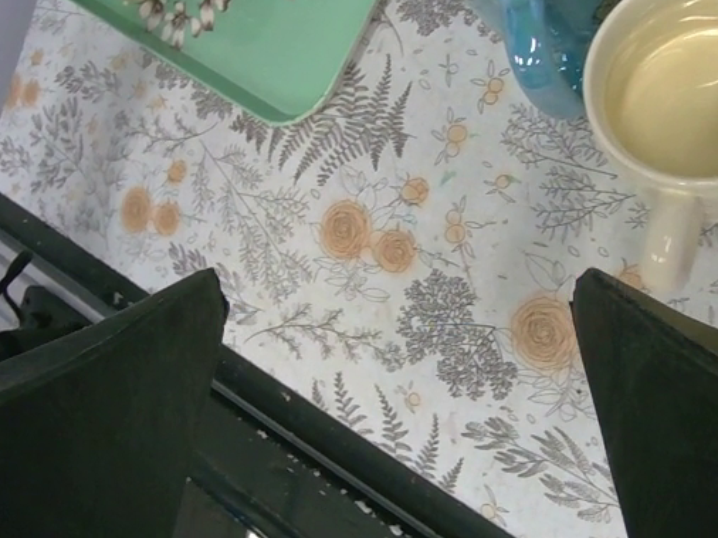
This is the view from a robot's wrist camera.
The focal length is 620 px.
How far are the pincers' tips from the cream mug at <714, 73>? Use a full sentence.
The straight-line distance between the gripper tips and the cream mug at <714, 73> is 0.238m.

